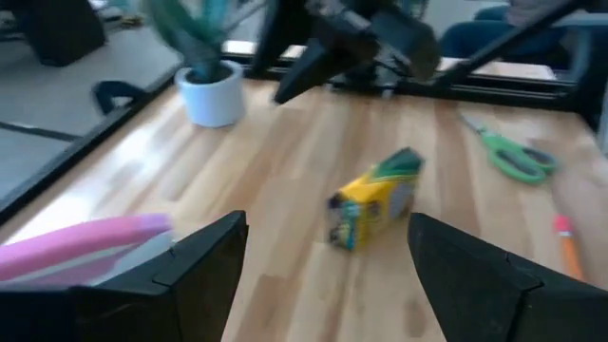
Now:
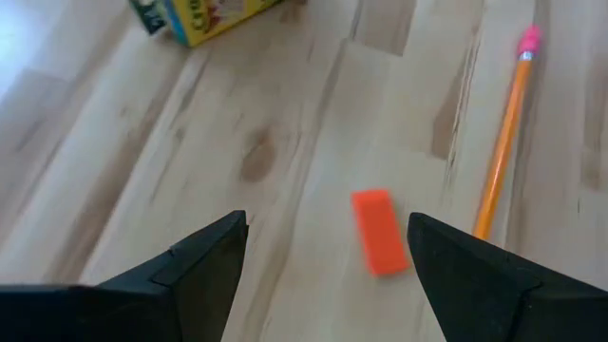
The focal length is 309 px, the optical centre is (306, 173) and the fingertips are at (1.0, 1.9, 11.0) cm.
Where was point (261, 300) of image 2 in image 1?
out of view
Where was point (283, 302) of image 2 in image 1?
out of view
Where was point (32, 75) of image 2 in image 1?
[266, 278]
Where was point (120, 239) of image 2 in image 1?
out of view
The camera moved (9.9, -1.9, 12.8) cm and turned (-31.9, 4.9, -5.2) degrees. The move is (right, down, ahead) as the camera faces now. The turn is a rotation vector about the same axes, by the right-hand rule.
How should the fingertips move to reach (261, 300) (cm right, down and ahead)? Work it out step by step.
Same point in image 1: out of view, so can't triangulate
Depth by eye ≈ 16.8 cm
Right of the camera = (x − centre x) × depth ÷ focal length = (261 − 306) × 16.8 ÷ 309 = -2.4 cm
Down from the camera = (y − centre y) × depth ÷ focal length = (300 − 173) × 16.8 ÷ 309 = 6.9 cm
Offset = (right, down, depth) − fingertips = (-2.4, 6.9, 16.8) − (1.0, 1.9, 11.0) = (-3.4, 5.0, 5.8) cm
Would closing now pinch that exact spot? no
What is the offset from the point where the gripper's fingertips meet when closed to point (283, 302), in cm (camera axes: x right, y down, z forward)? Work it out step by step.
Same point in image 1: out of view, so can't triangulate
Depth by eye ≈ 16.9 cm
Right of the camera = (x − centre x) × depth ÷ focal length = (283 − 306) × 16.9 ÷ 309 = -1.3 cm
Down from the camera = (y − centre y) × depth ÷ focal length = (302 − 173) × 16.9 ÷ 309 = 7.1 cm
Offset = (right, down, depth) − fingertips = (-1.3, 7.1, 16.9) − (1.0, 1.9, 11.0) = (-2.3, 5.2, 5.9) cm
Would closing now pinch that exact spot? no
